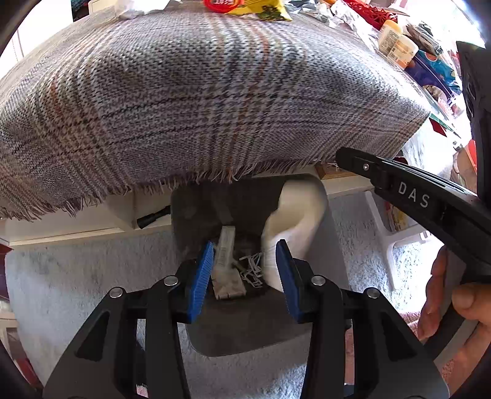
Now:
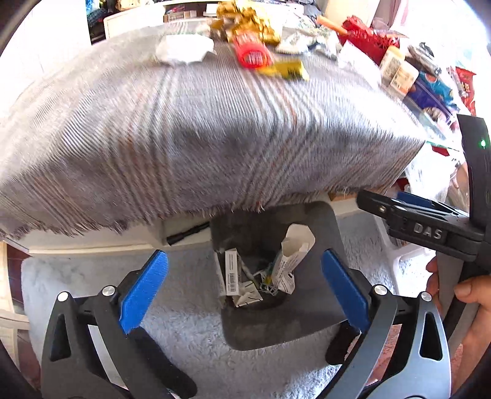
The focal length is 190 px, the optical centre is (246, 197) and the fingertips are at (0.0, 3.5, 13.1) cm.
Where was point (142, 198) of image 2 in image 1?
[84, 168]
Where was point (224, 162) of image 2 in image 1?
[169, 108]
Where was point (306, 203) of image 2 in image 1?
[289, 174]
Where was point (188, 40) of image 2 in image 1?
out of view
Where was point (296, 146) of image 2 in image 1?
[271, 86]
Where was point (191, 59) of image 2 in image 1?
[151, 9]
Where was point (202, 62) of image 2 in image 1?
[164, 11]
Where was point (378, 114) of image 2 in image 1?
[379, 69]
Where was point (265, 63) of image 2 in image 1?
[236, 3]
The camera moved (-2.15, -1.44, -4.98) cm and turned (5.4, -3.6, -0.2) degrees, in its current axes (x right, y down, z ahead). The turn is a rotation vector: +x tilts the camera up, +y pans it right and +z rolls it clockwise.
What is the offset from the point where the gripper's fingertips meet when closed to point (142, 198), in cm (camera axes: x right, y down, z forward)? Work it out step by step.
Same point in image 1: (84, 168)
Lens distortion: too large to triangulate
Depth ≈ 16.7 cm
Right of the camera ≈ -10.2 cm
Down from the camera ≈ 0.1 cm
From the fingertips = (right, down, depth) - fingertips = (-10.2, 0.1, 16.7) - (0.0, 3.5, 13.1) = (-10.2, -3.4, 3.6) cm
Is that point where the fingertips would close? no
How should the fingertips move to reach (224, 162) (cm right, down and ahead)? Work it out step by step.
Same point in image 1: (169, 108)
Lens distortion: too large to triangulate
Depth ≈ 15.3 cm
Right of the camera = (x - centre x) × depth / focal length = (224 - 246) × 15.3 / 190 = -1.8 cm
Down from the camera = (y - centre y) × depth / focal length = (162 - 197) × 15.3 / 190 = -2.8 cm
From the fingertips = (right, down, depth) - fingertips = (-1.8, -2.8, 15.3) - (0.0, 3.5, 13.1) = (-1.8, -6.3, 2.2) cm
Is that point where the fingertips would close? no
